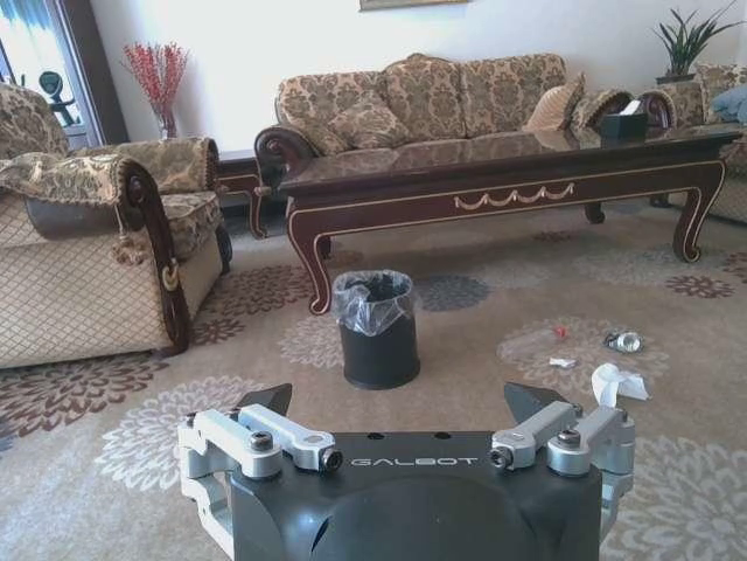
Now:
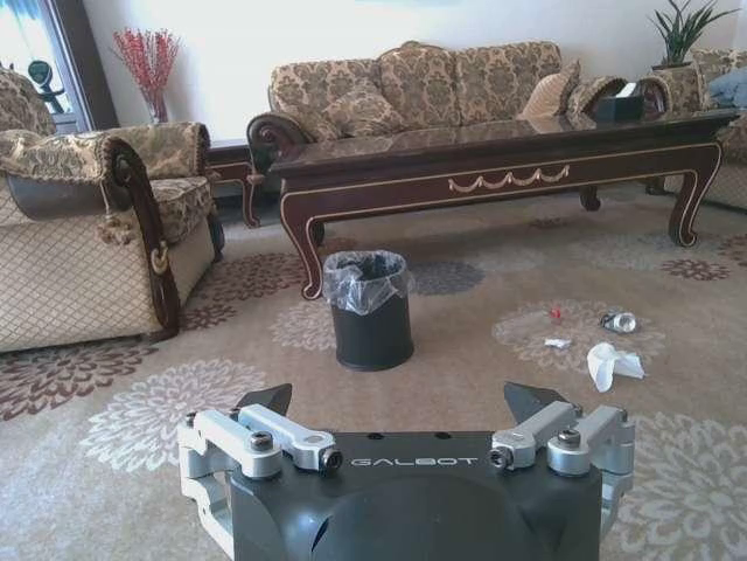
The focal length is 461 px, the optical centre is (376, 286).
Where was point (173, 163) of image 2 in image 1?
[182, 178]
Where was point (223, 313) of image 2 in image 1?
[232, 328]
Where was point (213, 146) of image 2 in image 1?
[221, 159]
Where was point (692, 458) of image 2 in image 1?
[695, 483]
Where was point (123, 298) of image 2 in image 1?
[135, 315]
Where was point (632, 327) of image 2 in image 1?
[636, 347]
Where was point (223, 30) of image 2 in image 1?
[231, 43]
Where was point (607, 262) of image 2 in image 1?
[611, 278]
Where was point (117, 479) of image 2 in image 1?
[131, 498]
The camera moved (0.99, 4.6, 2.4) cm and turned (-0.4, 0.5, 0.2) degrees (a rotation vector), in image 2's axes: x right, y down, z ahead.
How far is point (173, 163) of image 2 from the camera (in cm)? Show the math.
Same point in image 1: (182, 178)
Lens distortion: small
Corrected for the turn = (182, 178) rotated by (0.4, -0.5, -0.2) degrees = (177, 175)
Shift in y = 175 - 163 = 12 px
Pixels from centre = 175 - 286 = -111 px
Depth = (focal length * move down - pixels from centre * move ahead) / shift = (461 * 4.6 - (-111) * 2.4) / 12 = (2120.6 - (-266.4)) / 12 = 2387 / 12 = 198.9 cm
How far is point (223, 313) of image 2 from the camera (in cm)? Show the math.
Same point in image 1: (232, 328)
Lens distortion: small
Corrected for the turn = (232, 328) rotated by (0.4, -0.5, -0.2) degrees = (228, 325)
Shift in y = 325 - 313 = 12 px
Pixels from centre = 325 - 286 = 39 px
Depth = (focal length * move down - pixels from centre * move ahead) / shift = (461 * 4.6 - 39 * 2.4) / 12 = (2120.6 - 93.6) / 12 = 2027 / 12 = 168.9 cm
